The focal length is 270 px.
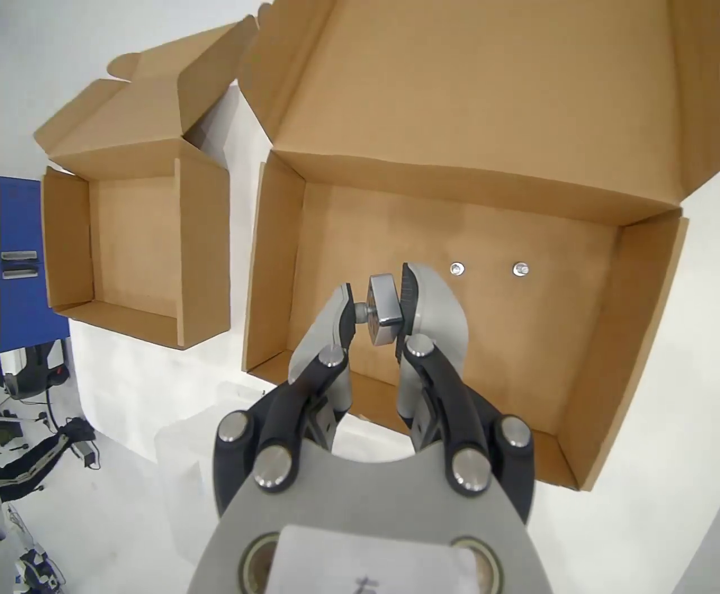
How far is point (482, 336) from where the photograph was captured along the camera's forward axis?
0.263m

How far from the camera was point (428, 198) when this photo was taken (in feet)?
0.869

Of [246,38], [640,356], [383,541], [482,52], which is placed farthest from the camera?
[246,38]

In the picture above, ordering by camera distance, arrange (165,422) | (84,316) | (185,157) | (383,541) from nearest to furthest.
(383,541)
(185,157)
(84,316)
(165,422)

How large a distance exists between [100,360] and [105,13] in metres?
0.763

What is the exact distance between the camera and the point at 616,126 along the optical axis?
0.583ft

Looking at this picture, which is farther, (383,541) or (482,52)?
(482,52)

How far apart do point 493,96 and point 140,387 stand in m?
0.623

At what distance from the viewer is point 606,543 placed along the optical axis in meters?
0.251

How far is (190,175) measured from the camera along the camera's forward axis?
0.282m

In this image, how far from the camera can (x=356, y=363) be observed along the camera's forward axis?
0.304 m

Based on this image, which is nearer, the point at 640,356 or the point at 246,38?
the point at 640,356

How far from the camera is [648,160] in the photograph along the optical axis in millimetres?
169

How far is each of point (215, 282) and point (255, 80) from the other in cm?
22.2

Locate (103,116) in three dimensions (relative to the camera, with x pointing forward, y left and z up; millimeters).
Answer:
(357, 396, 243)

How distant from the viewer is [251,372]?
0.272m

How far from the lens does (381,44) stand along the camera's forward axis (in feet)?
0.754

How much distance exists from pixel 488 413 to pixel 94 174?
59.1 centimetres

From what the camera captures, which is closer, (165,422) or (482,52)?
(482,52)

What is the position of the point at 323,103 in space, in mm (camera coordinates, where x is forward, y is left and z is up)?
(233, 41, 156)

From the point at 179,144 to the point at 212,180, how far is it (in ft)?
0.157

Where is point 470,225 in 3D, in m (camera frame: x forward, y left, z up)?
(0.258, -0.096, 0.053)

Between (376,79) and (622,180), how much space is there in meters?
0.199
